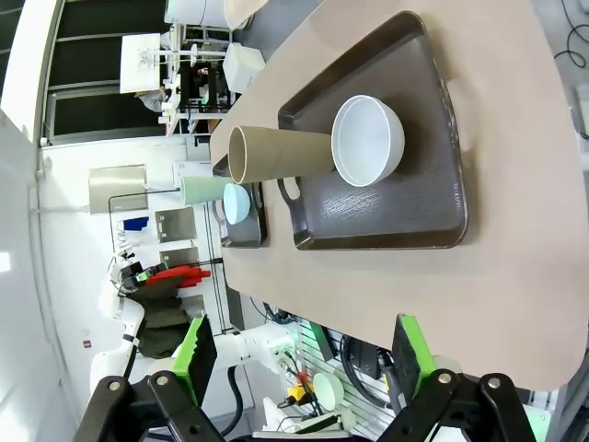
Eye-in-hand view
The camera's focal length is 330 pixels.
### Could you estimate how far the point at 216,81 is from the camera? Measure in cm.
310.7

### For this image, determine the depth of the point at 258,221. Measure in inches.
32.4

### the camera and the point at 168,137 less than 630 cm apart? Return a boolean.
true

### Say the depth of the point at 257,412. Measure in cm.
413.6

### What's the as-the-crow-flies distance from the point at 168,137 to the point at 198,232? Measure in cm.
142.9

